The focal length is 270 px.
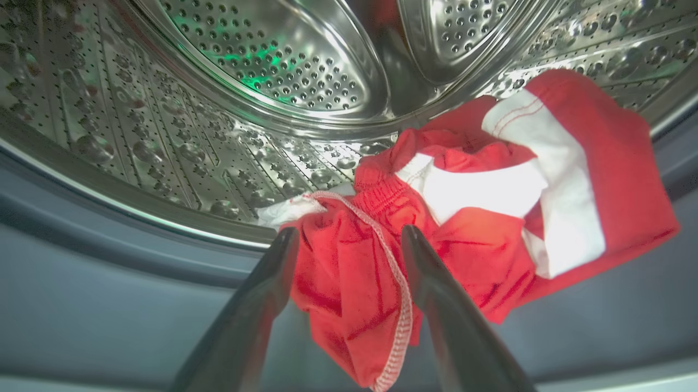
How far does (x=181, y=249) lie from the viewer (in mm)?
162

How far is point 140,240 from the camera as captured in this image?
15.0cm

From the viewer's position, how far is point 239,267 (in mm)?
172

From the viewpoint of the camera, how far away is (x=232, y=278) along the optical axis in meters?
0.165

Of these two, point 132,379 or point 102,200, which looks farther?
point 102,200

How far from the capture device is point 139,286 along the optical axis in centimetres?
13.6

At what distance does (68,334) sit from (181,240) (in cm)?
6.9

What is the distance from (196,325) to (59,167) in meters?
0.117

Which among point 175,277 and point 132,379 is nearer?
point 132,379

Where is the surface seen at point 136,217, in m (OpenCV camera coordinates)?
(-0.130, 0.017, 0.157)

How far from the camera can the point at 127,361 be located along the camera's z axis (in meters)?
0.115

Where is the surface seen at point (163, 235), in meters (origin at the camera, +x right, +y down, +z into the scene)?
(-0.116, 0.029, 0.162)

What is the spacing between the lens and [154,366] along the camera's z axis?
119 mm

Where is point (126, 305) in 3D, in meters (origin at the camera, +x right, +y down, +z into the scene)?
(-0.111, 0.058, 0.127)

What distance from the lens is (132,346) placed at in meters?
0.119

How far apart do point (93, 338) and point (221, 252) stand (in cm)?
7.4

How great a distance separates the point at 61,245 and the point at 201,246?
6.8 cm

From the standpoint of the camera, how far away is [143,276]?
0.459 ft

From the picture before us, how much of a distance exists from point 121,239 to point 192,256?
39mm
